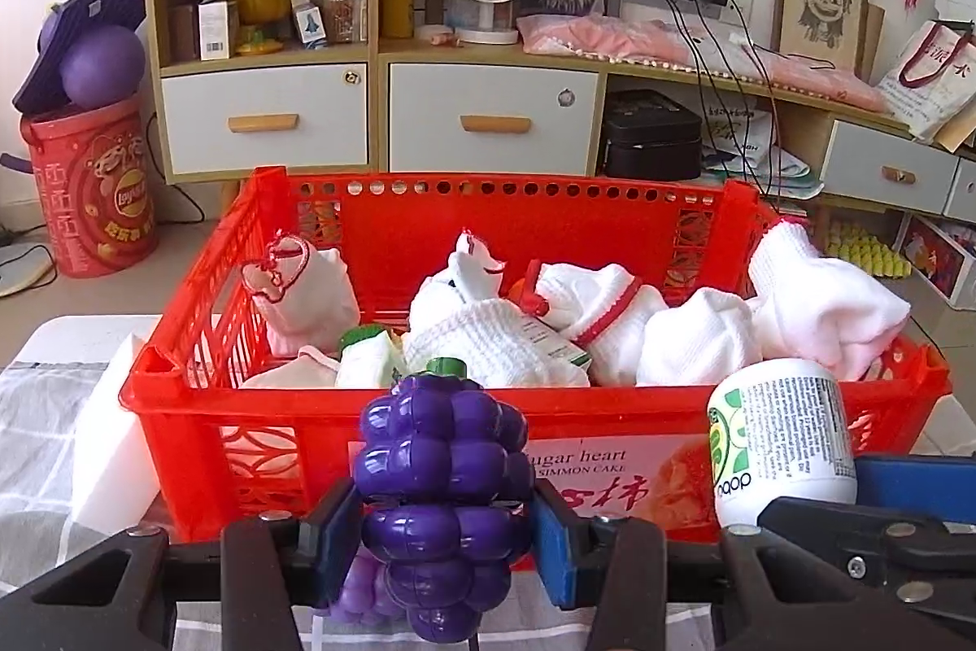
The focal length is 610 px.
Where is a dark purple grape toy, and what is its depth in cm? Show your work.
Position in the image: (443, 467)
Edges: (370, 511), (530, 489)
Size in the image = √((530 - 370)² + (511 - 489)²) = 162 px
Actual size ≈ 3.7 cm
Distance = focal length · actual size / size in the image = 610 · 3.7 / 162 = 13.9 cm
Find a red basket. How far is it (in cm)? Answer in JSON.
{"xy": [236, 452], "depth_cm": 23.2}
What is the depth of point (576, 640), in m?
0.246
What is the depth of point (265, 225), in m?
0.406
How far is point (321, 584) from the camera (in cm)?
10.1
